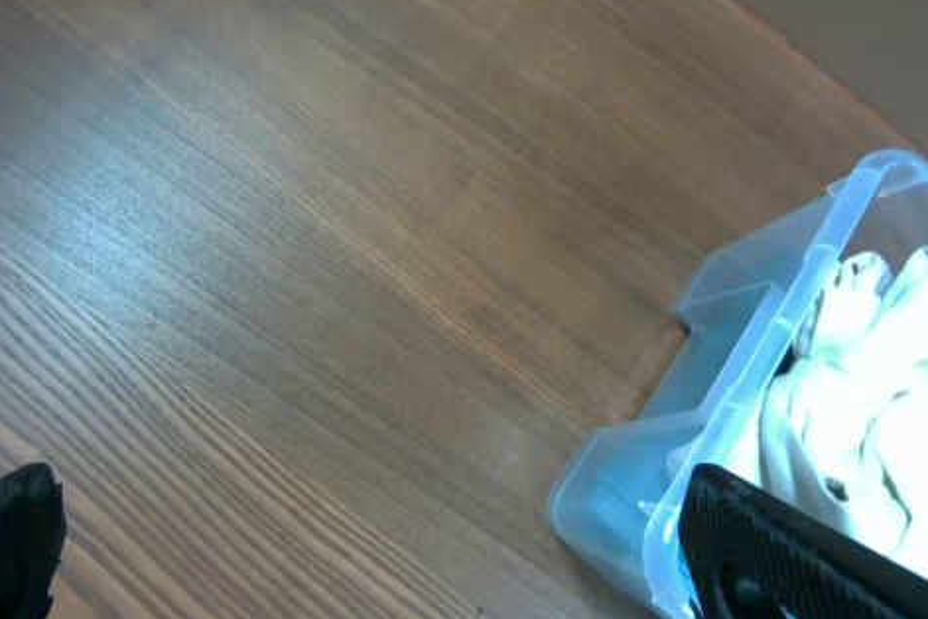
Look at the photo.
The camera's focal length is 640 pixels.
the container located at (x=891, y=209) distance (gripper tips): 391 mm
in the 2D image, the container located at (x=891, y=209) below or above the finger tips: above
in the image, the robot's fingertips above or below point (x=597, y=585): above
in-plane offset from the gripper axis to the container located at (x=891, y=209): right by 287 mm and down by 53 mm
